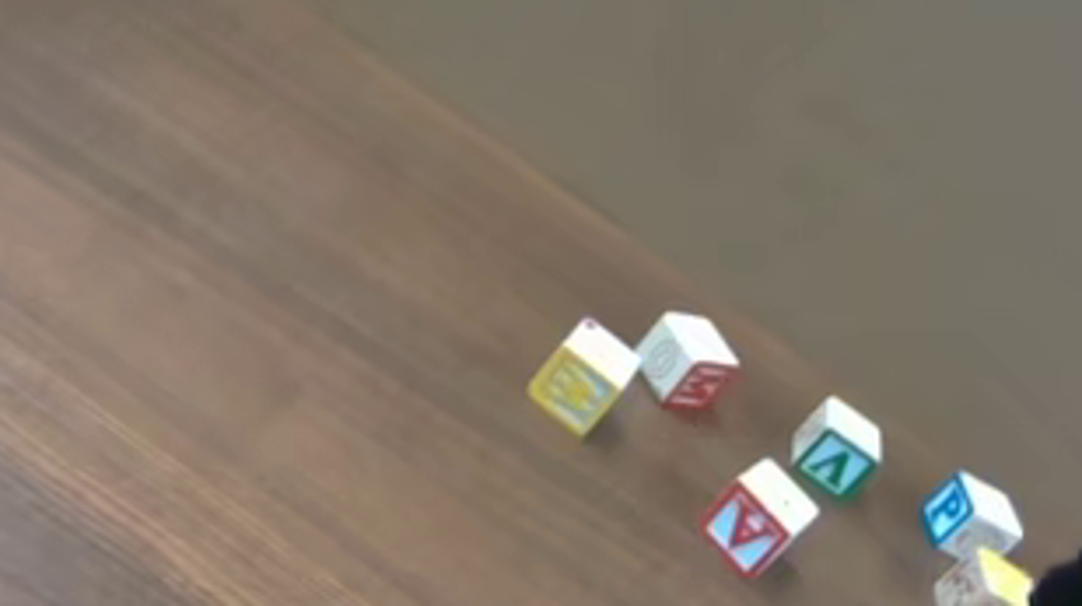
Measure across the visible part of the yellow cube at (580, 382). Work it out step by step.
Real span ≈ 3.8 cm
Endpoints: (555, 414), (614, 340)
Span in the image = √((614 - 555)² + (414 - 340)²) = 95 px
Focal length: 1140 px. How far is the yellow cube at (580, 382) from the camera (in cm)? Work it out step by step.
Depth = focal length · real span / span in the image = 1140 · 3.8 / 95 = 45.6 cm
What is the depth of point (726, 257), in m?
0.631
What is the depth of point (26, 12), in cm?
47.8
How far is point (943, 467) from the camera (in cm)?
62.4
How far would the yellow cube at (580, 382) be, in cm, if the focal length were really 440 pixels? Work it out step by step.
Depth = focal length · real span / span in the image = 440 · 3.8 / 95 = 17.6 cm
